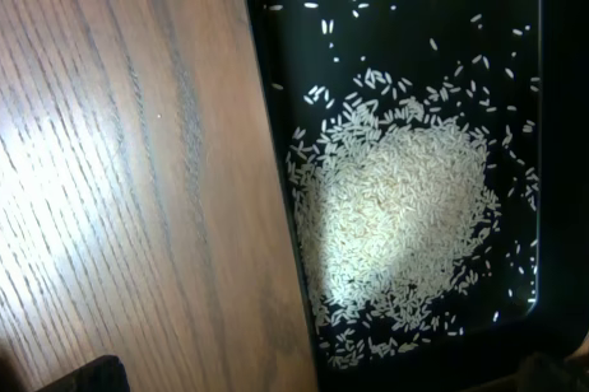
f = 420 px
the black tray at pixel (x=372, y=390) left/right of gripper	Right.
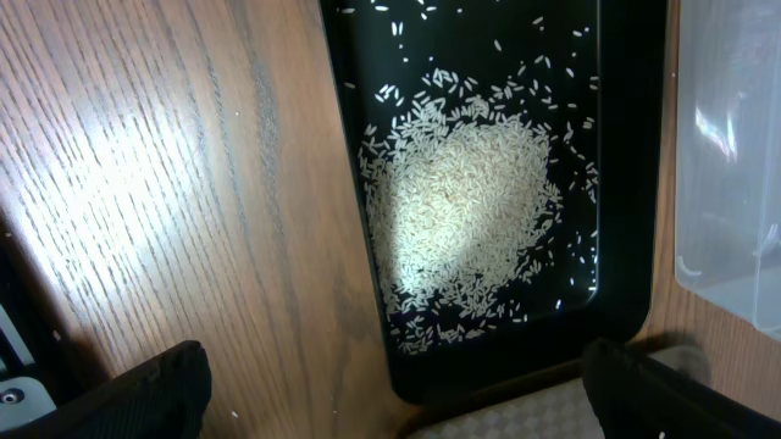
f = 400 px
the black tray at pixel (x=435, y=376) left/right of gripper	Right.
